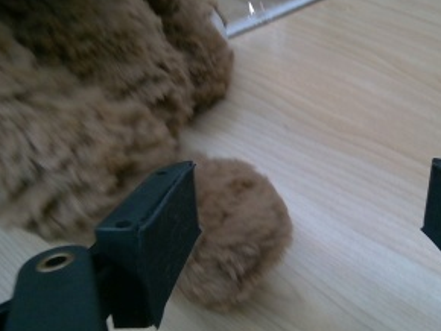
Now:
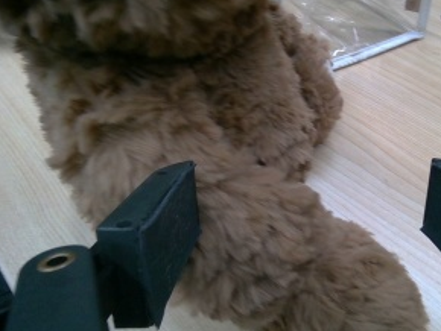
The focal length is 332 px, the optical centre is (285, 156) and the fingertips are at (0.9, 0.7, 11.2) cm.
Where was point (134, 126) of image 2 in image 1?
out of view
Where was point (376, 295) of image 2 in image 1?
[236, 210]
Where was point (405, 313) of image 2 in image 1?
[265, 223]
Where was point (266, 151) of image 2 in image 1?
[107, 82]
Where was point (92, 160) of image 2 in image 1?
out of view
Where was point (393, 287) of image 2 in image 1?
[255, 202]
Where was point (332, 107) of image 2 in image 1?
[219, 58]
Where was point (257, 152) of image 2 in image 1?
[96, 83]
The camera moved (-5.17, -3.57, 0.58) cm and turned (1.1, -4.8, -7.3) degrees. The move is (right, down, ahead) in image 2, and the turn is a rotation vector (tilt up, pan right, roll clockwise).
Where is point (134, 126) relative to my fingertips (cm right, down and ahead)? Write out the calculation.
In image 1: out of view, so can't triangulate
Depth ≈ 12.8 cm
Right of the camera = (x - centre x) * depth / focal length = (134 - 285) * 12.8 / 332 = -5.8 cm
Down from the camera = (y - centre y) * depth / focal length = (126 - 156) * 12.8 / 332 = -1.2 cm
From the fingertips = (right, down, depth) - fingertips = (-5.8, -1.2, 12.8) - (0.9, 0.7, 11.2) = (-6.7, -1.9, 1.6) cm
Between the fingers? no
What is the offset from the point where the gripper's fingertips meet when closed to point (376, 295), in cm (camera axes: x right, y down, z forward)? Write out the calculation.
In image 1: (236, 210)
Lens distortion: small
Without the rotation = (236, 210) rotated by (-1.1, 4.8, 7.3) degrees = (257, 211)
Disparity in x = 257 - 376 = -119 px
Pixels from centre = 257 - 285 = -28 px
Depth = (focal length * move right - pixels from centre * move ahead) / disparity = (332 * (-5.17) - (-28) * 0.58) / (-119) = (-1716.44 - (-16.24)) / (-119) = -1700.2 / (-119) = 14.3 cm
Right of the camera = (x - centre x) * depth / focal length = (376 - 285) * 14.3 / 332 = 3.9 cm
Down from the camera = (y - centre y) * depth / focal length = (295 - 156) * 14.3 / 332 = 6.0 cm
From the fingertips = (right, down, depth) - fingertips = (3.9, 6.0, 14.3) - (0.9, 0.7, 11.2) = (3.0, 5.3, 3.1) cm
Between the fingers? no
